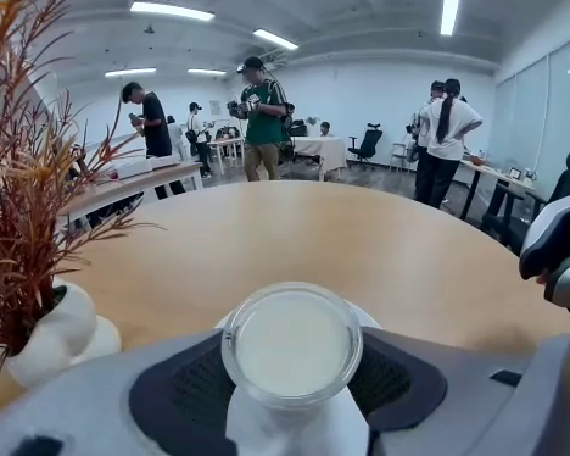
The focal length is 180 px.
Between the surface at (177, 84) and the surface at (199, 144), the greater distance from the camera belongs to the surface at (177, 84).
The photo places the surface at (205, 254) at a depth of 26.7 cm.
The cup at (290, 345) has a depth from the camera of 7.1 cm.
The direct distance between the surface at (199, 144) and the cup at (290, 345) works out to 447.0 cm.
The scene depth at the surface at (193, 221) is 37.5 cm.
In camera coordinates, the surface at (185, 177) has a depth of 108.7 cm.
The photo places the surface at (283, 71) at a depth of 462.8 cm.
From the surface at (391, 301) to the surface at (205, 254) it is 25.8 cm.
